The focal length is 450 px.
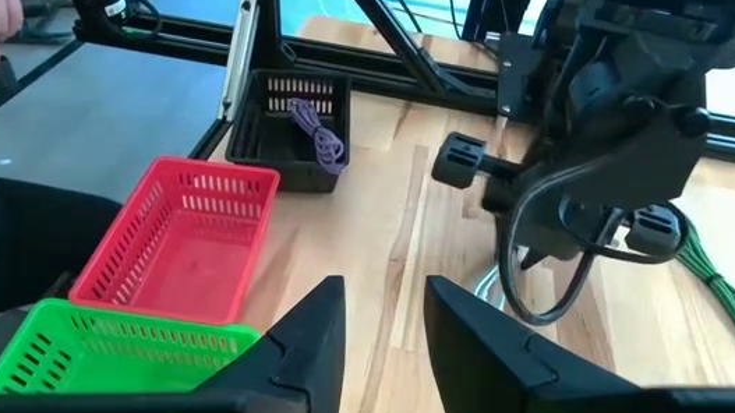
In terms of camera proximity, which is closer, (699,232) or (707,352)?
(707,352)

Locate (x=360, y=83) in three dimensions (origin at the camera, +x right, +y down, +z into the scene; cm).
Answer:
(-1.0, -15.9, 58.8)

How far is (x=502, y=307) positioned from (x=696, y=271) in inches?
7.74

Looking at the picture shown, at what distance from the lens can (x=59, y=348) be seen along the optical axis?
0.982ft

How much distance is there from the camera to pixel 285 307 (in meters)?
0.37

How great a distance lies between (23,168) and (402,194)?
5.581ft

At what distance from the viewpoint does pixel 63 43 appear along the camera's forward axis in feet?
7.13

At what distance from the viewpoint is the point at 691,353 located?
0.37m

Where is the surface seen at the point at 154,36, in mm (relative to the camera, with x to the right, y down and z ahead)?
(-299, -237, 621)

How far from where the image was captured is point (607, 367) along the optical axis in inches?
14.11

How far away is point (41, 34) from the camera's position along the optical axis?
7.153ft

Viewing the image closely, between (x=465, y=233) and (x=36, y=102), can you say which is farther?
(x=36, y=102)

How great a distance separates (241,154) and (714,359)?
0.45 m

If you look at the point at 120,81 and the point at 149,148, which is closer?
the point at 149,148

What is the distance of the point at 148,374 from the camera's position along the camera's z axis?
0.32m

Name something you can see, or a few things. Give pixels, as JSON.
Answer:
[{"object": "purple cable", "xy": [320, 129]}]

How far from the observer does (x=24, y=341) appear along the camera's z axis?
0.890ft

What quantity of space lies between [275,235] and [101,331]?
16.5 cm
